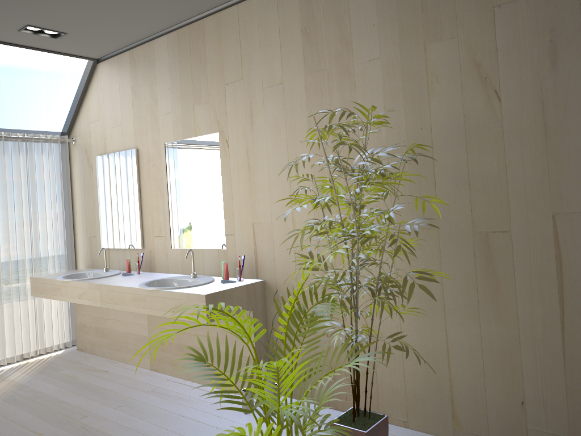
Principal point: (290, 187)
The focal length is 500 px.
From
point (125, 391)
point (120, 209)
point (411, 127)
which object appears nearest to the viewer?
point (411, 127)

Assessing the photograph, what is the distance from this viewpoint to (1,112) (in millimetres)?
13502

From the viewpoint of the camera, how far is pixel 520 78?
2378mm

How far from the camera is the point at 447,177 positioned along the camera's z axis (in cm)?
262

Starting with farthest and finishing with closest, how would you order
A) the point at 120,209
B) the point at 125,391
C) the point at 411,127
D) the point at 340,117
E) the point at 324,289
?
the point at 120,209 > the point at 125,391 > the point at 411,127 > the point at 340,117 > the point at 324,289

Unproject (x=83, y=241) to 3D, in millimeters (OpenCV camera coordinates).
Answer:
(-2057, 534, 4997)

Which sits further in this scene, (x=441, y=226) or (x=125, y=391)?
(x=125, y=391)

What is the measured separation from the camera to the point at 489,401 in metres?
2.51

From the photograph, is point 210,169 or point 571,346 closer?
point 571,346

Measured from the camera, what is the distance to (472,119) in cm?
253

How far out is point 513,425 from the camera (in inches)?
96.0

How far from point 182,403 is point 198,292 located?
834 mm

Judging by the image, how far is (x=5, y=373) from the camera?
14.1ft

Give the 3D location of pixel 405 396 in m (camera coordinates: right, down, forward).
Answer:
(0.64, 1.16, 2.80)

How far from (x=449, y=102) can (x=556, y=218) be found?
76 centimetres

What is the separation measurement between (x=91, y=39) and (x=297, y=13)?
195 cm

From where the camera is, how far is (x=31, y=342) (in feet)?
15.3

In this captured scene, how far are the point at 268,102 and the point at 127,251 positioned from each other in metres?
2.06

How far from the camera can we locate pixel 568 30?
2245 millimetres

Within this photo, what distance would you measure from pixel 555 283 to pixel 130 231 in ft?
11.1

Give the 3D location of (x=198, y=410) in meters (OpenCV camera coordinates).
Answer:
(-0.59, 1.43, 3.24)

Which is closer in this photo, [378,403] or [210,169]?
[378,403]

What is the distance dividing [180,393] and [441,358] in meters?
1.90
